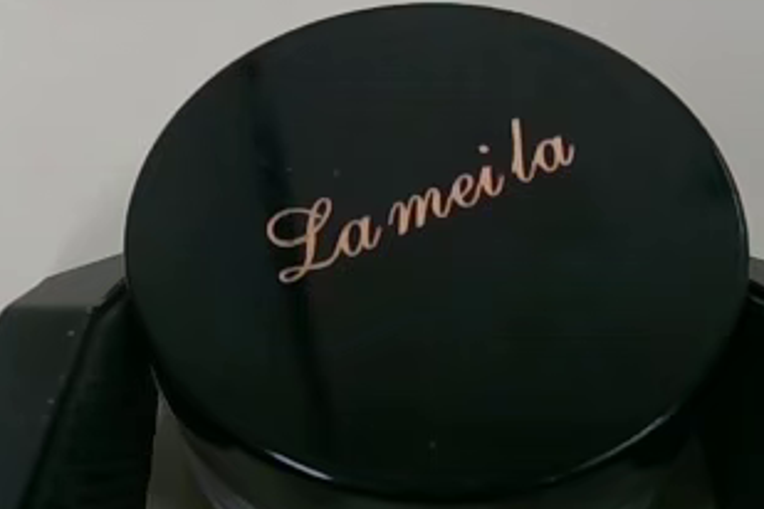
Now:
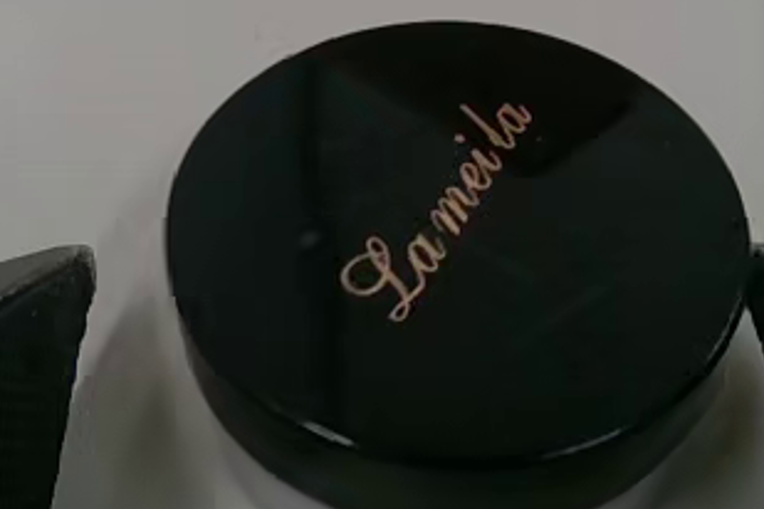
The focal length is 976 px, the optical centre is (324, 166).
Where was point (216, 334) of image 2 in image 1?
out of view
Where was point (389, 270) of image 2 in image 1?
out of view
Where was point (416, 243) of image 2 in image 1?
out of view
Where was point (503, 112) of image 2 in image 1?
moved
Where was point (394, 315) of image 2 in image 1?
out of view
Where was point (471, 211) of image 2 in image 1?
out of view
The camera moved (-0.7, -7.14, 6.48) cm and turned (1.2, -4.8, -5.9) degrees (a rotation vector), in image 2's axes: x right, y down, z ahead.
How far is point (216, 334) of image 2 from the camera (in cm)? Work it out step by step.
Same point in image 1: out of view, so can't triangulate
Estimated depth ≈ 7.9 cm
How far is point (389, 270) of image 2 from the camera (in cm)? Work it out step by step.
Same point in image 1: out of view, so can't triangulate
Estimated depth ≈ 8.2 cm
